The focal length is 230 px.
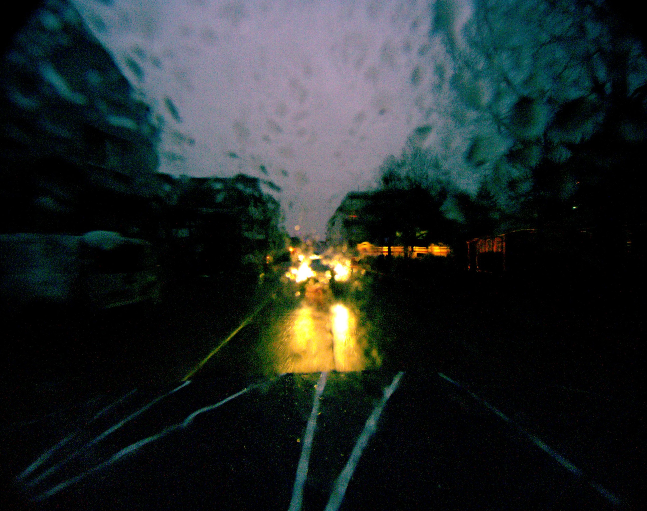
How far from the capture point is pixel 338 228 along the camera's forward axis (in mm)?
48513

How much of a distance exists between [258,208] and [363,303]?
64.1 feet

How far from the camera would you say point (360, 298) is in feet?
26.8

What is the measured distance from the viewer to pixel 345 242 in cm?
4057

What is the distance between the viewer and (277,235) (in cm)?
3255

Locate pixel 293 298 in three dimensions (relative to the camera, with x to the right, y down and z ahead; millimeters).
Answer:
(-1179, 1551, 8703)

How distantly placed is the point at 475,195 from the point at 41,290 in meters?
23.8

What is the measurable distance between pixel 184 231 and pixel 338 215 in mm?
33647

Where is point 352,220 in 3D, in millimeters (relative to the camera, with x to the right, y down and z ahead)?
(5419, -7302, 44331)

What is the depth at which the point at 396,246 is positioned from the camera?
142ft

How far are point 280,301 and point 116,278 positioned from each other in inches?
184

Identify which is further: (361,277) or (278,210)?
(278,210)

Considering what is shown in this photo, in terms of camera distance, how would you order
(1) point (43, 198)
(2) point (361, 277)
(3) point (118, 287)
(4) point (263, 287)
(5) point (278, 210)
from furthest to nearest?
(5) point (278, 210) > (2) point (361, 277) > (4) point (263, 287) > (1) point (43, 198) > (3) point (118, 287)

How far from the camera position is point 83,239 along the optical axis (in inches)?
291

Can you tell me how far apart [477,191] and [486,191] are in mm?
784

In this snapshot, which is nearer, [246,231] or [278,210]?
[246,231]

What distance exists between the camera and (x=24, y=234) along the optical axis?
21.0 ft

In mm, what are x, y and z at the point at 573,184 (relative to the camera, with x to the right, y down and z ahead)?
(5878, -1749, 5375)

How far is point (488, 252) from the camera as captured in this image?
11.7 metres

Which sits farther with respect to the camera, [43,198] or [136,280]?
[43,198]

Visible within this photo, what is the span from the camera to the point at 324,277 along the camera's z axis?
30.5ft

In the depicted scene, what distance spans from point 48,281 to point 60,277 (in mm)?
173

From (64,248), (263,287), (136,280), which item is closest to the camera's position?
(64,248)
